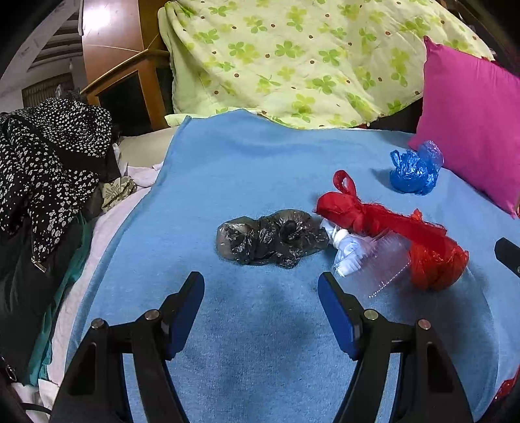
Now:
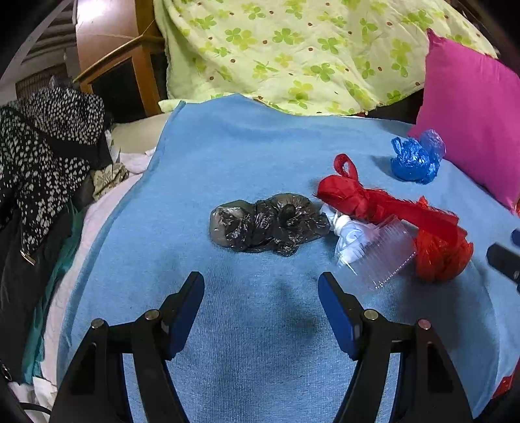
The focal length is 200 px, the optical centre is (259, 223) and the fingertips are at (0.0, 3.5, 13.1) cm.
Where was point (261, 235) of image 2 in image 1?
[264, 249]
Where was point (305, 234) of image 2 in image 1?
[305, 248]
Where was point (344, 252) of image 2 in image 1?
[342, 264]
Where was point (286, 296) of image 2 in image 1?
[288, 305]
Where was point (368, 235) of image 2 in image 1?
[365, 247]
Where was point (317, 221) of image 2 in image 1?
[317, 236]
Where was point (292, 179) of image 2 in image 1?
[295, 193]
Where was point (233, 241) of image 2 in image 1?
[238, 255]
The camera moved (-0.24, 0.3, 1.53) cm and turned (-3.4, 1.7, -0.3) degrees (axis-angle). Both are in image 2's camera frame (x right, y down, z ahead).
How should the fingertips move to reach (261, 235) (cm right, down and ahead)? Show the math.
In image 1: (264, 249)
Lens distortion: small
With the camera's turn undone = (264, 249) rotated by (3.4, -1.7, 0.3) degrees = (258, 237)
Shift in x = 258 - 261 = -3 px, too small to triangulate
Depth ≈ 19.1 cm
Right of the camera = (x - centre x) * depth / focal length = (261 - 259) * 19.1 / 200 = 0.2 cm
Down from the camera = (y - centre y) * depth / focal length = (235 - 223) * 19.1 / 200 = 1.1 cm
From the fingertips = (right, down, depth) - fingertips = (0.2, 1.1, 19.1) - (0.0, 3.5, 13.1) = (0.2, -2.4, 6.0) cm
Between the fingers? no
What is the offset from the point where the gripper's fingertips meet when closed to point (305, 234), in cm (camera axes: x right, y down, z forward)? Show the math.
In image 1: (305, 248)
Lens distortion: small
With the camera's turn undone = (305, 248) rotated by (3.4, -1.7, 0.3) degrees = (298, 236)
Shift in x = 298 - 305 = -7 px, too small to triangulate
Depth ≈ 18.0 cm
Right of the camera = (x - centre x) * depth / focal length = (305 - 259) * 18.0 / 200 = 4.1 cm
Down from the camera = (y - centre y) * depth / focal length = (234 - 223) * 18.0 / 200 = 1.0 cm
From the fingertips = (right, down, depth) - fingertips = (4.1, 1.0, 18.0) - (0.0, 3.5, 13.1) = (4.1, -2.5, 4.9) cm
Between the fingers? no
